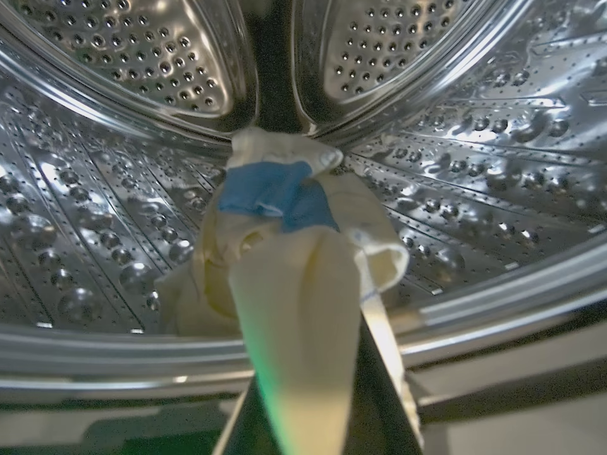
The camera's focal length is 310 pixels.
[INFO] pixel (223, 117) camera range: 29 centimetres
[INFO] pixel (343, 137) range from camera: 29 centimetres
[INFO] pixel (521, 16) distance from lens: 20 centimetres
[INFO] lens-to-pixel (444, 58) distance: 24 centimetres
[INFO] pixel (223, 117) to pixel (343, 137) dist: 11 centimetres
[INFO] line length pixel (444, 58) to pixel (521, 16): 6 centimetres
